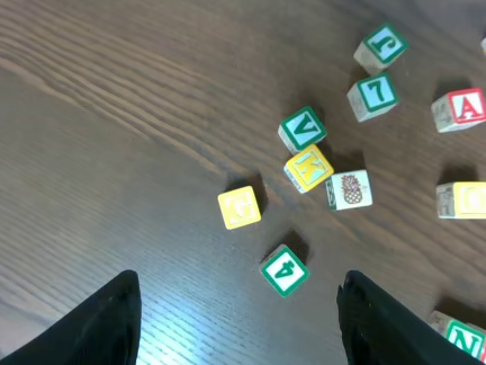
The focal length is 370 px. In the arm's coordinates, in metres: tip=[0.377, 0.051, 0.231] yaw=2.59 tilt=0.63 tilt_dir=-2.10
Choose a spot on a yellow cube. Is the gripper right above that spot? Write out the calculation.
Yellow cube: pixel (307, 168)
Where the gripper would land: (239, 246)
Offset right in the image ≈ 0.057 m
Offset up in the image ≈ 0.066 m
Image right, in the arm's axes = (cos(yaw), sin(yaw)) = (cos(2.59), sin(2.59)) = (-0.852, 0.524)
Image up, in the arm's axes = (-sin(yaw), cos(yaw)) = (-0.524, -0.852)
Move = offset right * image right + offset up * image up = 0.057 * (-0.852, 0.524) + 0.066 * (-0.524, -0.852) = (-0.083, -0.026) m
Target = tip + move = (0.377, 0.051) + (-0.083, -0.026) = (0.294, 0.025) m
Distance to move = sqrt((-0.083)^2 + (-0.026)^2) = 0.087 m
Lined up (within 0.02 m)? 0.087 >= 0.02, so no
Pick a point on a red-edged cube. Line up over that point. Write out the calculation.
Red-edged cube: pixel (460, 110)
Where the gripper would land: (239, 246)
Offset right in the image ≈ 0.188 m
Offset up in the image ≈ 0.117 m
Image right, in the arm's axes = (cos(yaw), sin(yaw)) = (cos(2.59), sin(2.59)) = (-0.852, 0.524)
Image up, in the arm's axes = (-sin(yaw), cos(yaw)) = (-0.524, -0.852)
Move = offset right * image right + offset up * image up = 0.188 * (-0.852, 0.524) + 0.117 * (-0.524, -0.852) = (-0.221, -0.001) m
Target = tip + move = (0.377, 0.051) + (-0.221, -0.001) = (0.156, 0.050) m
Distance to move = sqrt((-0.221)^2 + (-0.001)^2) = 0.221 m
Lined up to begin with (within 0.02 m)? 0.221 >= 0.02, so no
